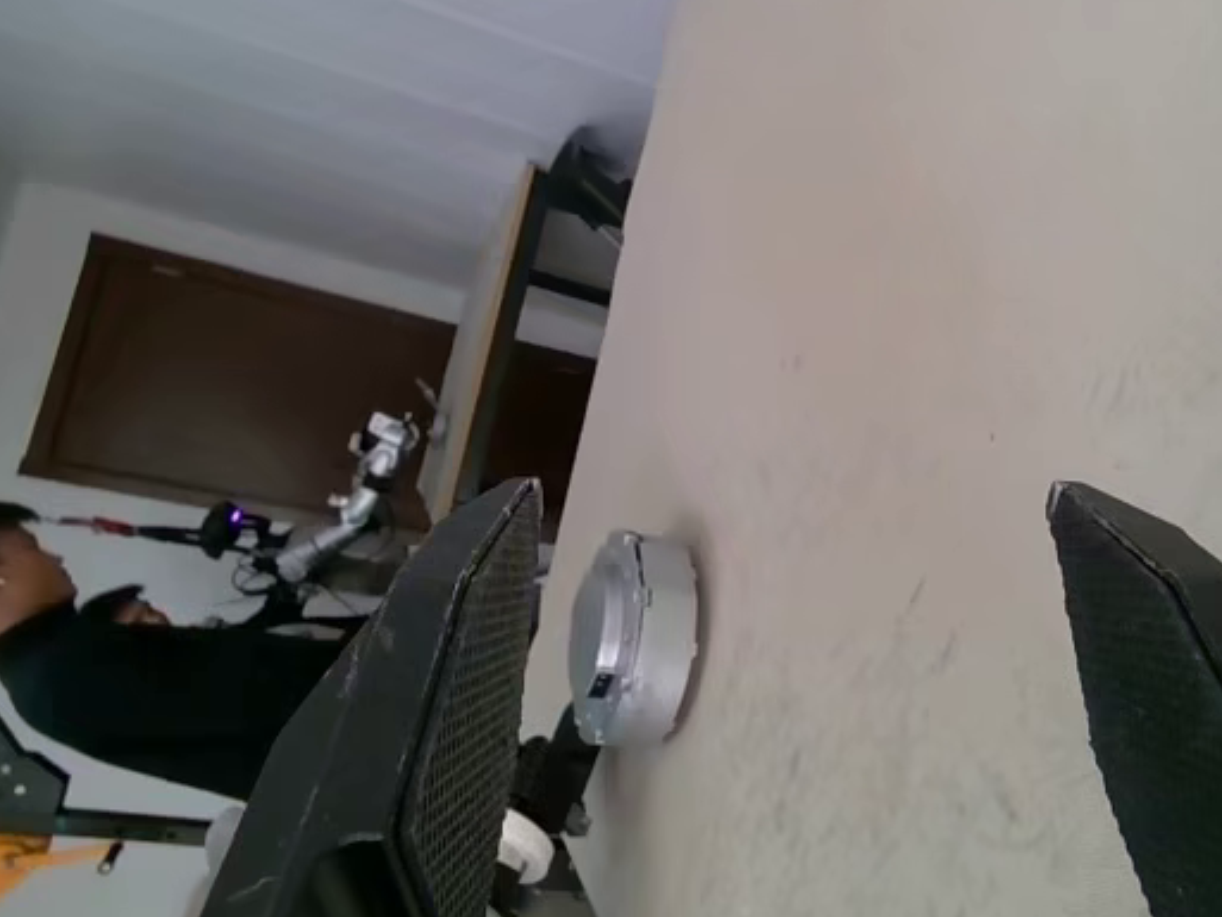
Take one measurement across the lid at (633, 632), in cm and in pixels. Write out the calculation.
Actual size ≈ 8.8 cm
Edges: (633, 532), (633, 744)
Size in the image = 744 − 532 = 212 px
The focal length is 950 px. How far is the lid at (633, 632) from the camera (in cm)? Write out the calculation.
Distance = focal length × actual size ÷ size in the image = 950 × 8.8 ÷ 212 = 39.4 cm
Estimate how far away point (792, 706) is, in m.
0.294
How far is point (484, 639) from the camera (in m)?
0.082
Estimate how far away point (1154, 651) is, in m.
0.082
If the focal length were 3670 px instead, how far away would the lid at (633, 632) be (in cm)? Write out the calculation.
Distance = focal length × actual size ÷ size in the image = 3670 × 8.8 ÷ 212 = 152.3 cm
